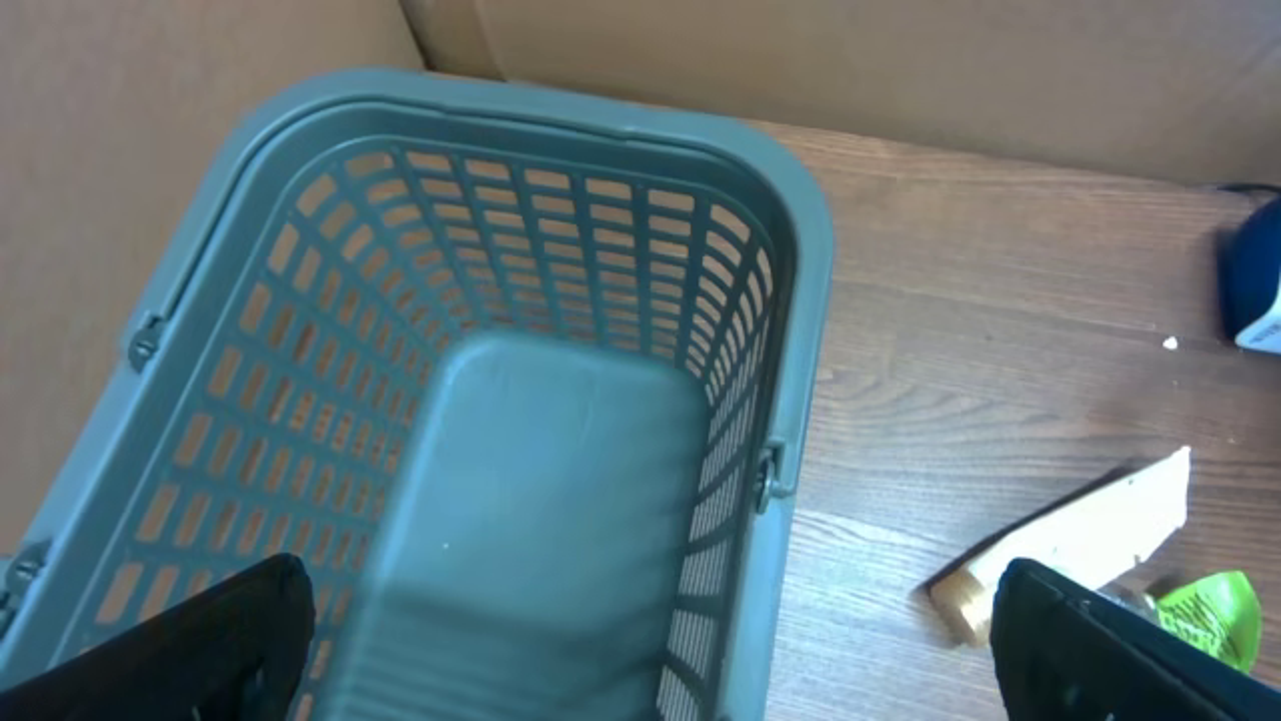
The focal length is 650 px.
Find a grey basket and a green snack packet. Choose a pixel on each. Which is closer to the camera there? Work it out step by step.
Grey basket: at (455, 393), depth ≈ 54.5 cm
Green snack packet: at (1211, 613), depth ≈ 44.9 cm
Depths: 44.9 < 54.5
Closer to the camera: green snack packet
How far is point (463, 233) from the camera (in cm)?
43.1
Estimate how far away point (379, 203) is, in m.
0.377
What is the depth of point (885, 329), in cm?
57.2
